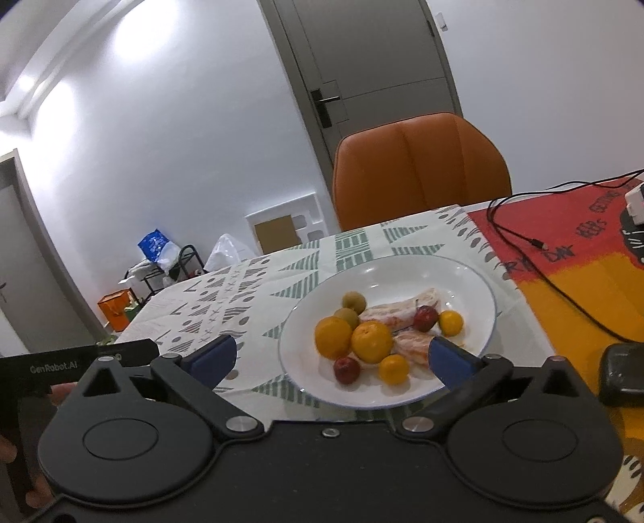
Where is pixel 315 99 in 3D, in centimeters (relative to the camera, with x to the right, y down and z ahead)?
(-8.6, -93.0, 149.2)

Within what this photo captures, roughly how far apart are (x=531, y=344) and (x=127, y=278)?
7.797ft

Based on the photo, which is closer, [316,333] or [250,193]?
[316,333]

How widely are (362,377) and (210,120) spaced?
70.50 inches

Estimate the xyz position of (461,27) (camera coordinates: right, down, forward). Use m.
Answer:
(0.612, -1.116, 0.966)

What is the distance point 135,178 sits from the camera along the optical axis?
5.659ft

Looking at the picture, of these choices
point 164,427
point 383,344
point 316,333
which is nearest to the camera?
point 164,427

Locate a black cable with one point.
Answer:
(523, 241)

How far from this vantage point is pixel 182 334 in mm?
425

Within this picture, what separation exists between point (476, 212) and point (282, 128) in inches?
55.37

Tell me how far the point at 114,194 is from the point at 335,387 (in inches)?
91.14

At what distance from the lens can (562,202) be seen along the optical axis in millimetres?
411

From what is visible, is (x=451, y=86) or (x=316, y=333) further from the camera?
(x=451, y=86)

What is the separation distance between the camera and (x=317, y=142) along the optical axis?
1613mm

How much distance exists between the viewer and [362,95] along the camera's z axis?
1.470 m

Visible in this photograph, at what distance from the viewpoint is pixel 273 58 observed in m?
1.375

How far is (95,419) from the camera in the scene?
4.5 cm

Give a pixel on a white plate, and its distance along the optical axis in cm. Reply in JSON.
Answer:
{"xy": [475, 290], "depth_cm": 26.6}

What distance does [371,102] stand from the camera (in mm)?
1486
